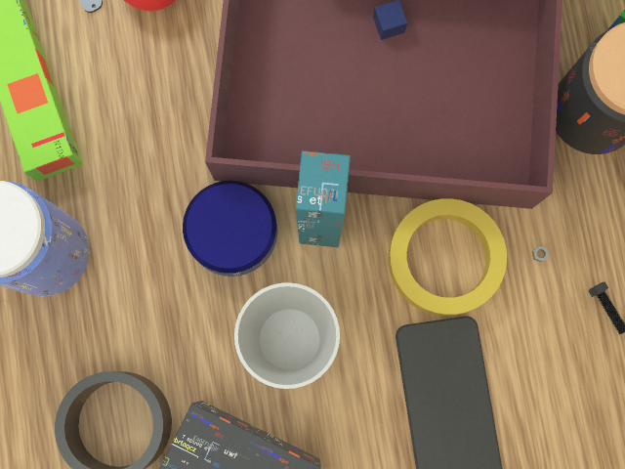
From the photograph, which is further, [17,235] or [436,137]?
[436,137]

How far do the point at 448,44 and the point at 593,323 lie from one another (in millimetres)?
297

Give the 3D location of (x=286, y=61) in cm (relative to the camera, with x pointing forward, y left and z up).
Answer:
(87.9, 2.5, 16.7)

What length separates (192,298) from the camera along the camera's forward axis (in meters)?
0.847

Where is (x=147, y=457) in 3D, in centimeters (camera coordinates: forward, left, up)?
(77.8, 14.0, -19.0)

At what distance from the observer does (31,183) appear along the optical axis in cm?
86.4

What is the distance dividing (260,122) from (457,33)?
20.9cm

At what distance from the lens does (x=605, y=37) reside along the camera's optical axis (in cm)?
74.6

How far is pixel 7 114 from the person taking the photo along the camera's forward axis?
0.834 meters

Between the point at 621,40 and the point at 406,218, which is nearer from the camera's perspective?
the point at 621,40

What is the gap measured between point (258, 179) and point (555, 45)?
0.290m

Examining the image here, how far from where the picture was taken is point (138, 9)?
0.890 m

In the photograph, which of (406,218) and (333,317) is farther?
(406,218)

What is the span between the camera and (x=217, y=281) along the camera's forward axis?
2.786 feet

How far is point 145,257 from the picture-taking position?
0.853 m

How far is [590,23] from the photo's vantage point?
0.887 metres

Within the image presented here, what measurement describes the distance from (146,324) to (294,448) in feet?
0.583
